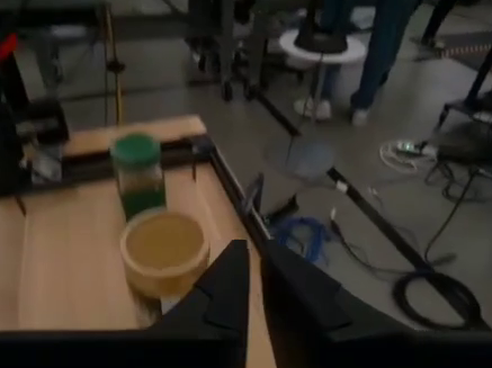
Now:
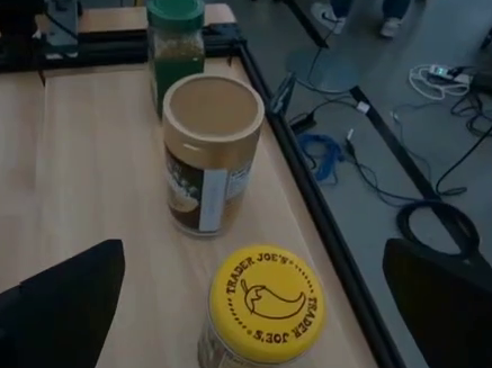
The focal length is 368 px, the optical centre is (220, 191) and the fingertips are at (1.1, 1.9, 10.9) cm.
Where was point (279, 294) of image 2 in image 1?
out of view
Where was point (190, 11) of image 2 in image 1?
[148, 152]
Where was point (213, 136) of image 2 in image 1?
[162, 270]
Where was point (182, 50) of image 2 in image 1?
[143, 184]
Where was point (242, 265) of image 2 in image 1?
out of view
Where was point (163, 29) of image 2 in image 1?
[126, 168]
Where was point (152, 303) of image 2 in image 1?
out of view
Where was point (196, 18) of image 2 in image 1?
[153, 157]
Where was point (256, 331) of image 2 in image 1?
out of view
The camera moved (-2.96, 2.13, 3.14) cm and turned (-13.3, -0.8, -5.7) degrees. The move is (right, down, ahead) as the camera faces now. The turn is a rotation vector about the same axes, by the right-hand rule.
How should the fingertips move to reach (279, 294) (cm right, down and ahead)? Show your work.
Match in image 1: out of view, so can't triangulate
Depth ≈ 15.1 cm
Right of the camera = (x - centre x) * depth / focal length = (279 - 220) * 15.1 / 368 = 2.4 cm
Down from the camera = (y - centre y) * depth / focal length = (294 - 191) * 15.1 / 368 = 4.2 cm
Offset = (right, down, depth) - fingertips = (2.4, 4.2, 15.1) - (1.1, 1.9, 10.9) = (1.3, 2.3, 4.2) cm
Between the fingers? no
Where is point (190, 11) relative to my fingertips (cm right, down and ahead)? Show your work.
Match in image 1: (148, 152)
Lens distortion: small
With the camera's turn undone = (148, 152) rotated by (13.3, 0.8, 5.7) degrees = (158, 55)
Parallax in y = 55 - 11 = 44 px
Pixels from centre = 55 - 191 = -136 px
Depth = (focal length * move down - pixels from centre * move ahead) / parallax = (368 * 2.13 - (-136) * 3.14) / 44 = (783.84 - (-427.04)) / 44 = 1210.88 / 44 = 27.5 cm
Right of the camera ≈ -2.2 cm
Down from the camera ≈ -13.6 cm
Offset = (right, down, depth) - fingertips = (-2.2, -13.6, 27.5) - (1.1, 1.9, 10.9) = (-3.3, -15.5, 16.6) cm
Between the fingers? no
